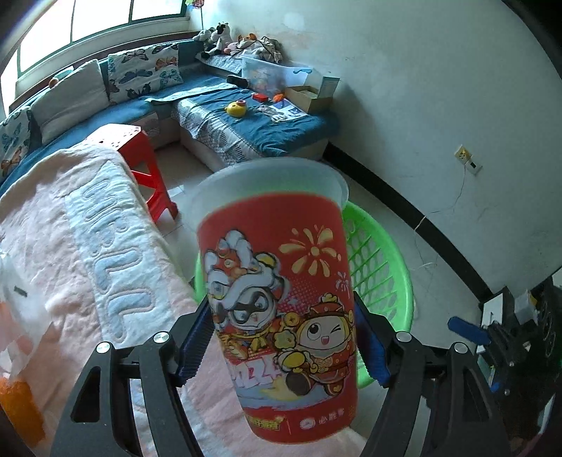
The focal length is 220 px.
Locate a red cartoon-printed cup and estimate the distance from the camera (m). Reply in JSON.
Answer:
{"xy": [281, 302], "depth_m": 0.070}

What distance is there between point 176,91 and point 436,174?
1750 mm

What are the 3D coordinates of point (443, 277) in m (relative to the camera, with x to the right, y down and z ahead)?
(1.062, 0.253, 1.097)

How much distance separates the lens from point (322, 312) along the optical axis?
0.071m

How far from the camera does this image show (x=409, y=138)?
100.6 centimetres

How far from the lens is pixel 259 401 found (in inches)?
2.66

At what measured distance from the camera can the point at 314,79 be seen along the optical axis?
3.614 ft

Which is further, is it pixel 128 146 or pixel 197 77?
pixel 197 77

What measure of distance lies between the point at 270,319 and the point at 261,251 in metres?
0.023

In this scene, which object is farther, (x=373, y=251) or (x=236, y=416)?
(x=373, y=251)

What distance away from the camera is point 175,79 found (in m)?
1.168

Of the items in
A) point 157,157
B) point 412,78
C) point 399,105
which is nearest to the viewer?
point 412,78

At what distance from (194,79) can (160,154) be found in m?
0.731

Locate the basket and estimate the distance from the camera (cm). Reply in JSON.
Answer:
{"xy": [383, 266], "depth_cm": 29.3}

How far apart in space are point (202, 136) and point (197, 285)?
39.53 inches

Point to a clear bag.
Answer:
(21, 299)

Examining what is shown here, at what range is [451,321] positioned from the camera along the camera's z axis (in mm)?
166

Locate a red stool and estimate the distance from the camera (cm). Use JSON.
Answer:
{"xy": [141, 154], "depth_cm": 60.7}

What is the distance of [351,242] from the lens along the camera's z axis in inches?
13.11

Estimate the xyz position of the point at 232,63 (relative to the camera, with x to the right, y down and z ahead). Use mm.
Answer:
(-366, -1332, 1213)

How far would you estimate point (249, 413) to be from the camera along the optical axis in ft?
0.232
